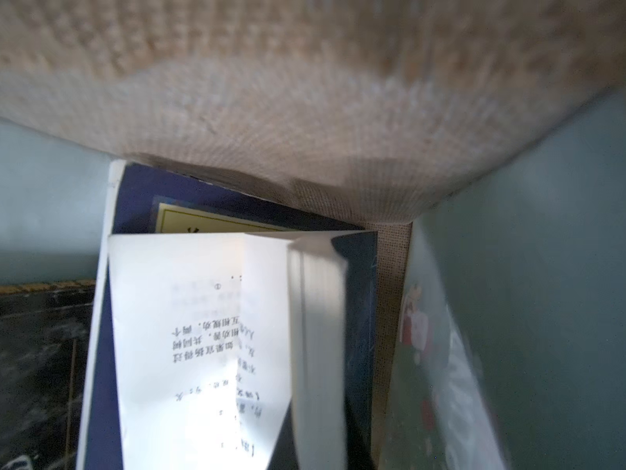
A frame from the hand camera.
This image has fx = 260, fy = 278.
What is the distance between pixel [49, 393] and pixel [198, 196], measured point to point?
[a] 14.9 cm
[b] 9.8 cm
[b]
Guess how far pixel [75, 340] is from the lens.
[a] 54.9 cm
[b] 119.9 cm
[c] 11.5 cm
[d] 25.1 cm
[c]
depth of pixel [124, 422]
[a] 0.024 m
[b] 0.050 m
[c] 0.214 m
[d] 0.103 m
[d]
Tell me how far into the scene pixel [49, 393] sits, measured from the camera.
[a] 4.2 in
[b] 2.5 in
[a]
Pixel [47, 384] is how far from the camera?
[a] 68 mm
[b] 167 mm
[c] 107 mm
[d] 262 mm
[c]
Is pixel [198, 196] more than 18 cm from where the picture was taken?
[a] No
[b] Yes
[a]
